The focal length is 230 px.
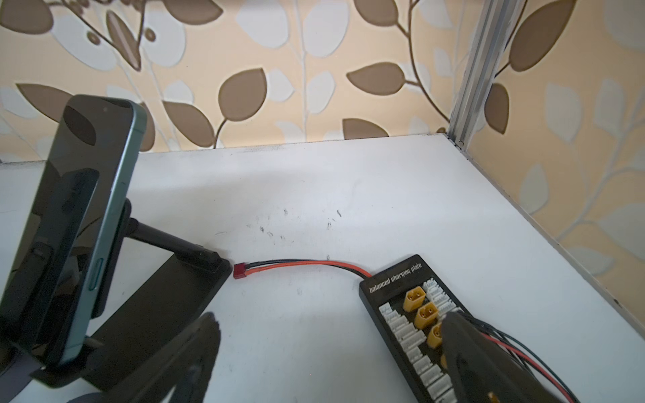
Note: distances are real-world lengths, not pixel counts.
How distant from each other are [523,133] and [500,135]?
44mm

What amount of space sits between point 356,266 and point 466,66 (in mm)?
417

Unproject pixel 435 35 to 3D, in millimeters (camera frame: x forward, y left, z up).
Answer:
(390, -186, 259)

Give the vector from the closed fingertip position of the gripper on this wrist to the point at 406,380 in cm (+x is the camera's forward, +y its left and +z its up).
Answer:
(6.2, -5.5, -6.9)

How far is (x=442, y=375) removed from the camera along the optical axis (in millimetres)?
149

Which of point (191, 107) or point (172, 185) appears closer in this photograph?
point (172, 185)

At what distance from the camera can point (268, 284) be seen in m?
0.223

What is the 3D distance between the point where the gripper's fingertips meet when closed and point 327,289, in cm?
12.5

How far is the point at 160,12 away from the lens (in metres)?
0.354

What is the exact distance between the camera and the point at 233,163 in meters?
0.406

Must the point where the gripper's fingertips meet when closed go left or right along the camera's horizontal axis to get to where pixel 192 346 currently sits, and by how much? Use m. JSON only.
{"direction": "left", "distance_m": 0.048}

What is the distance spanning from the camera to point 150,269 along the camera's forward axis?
24.4 centimetres

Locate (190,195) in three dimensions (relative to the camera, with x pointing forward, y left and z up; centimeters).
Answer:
(34.1, 20.7, 0.2)

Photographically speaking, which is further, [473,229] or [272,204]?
[272,204]

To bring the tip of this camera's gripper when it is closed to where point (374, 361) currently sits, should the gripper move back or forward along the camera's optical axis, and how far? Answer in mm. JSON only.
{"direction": "forward", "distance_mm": 76}

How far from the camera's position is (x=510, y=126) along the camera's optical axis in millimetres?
363

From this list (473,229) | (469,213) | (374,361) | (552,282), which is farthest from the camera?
(469,213)

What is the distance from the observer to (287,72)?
0.408 meters

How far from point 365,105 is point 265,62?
199mm

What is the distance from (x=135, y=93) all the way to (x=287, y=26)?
0.303 meters

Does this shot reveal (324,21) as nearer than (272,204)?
No

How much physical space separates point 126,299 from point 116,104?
18.0 cm

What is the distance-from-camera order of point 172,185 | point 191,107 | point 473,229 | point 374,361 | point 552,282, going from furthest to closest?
1. point 191,107
2. point 172,185
3. point 473,229
4. point 552,282
5. point 374,361

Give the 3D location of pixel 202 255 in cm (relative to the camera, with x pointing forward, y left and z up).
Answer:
(22.2, 12.3, -5.4)

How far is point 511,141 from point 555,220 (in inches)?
5.11

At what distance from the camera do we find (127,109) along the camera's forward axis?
13.4 cm

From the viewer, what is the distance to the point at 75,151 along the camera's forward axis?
0.455 feet
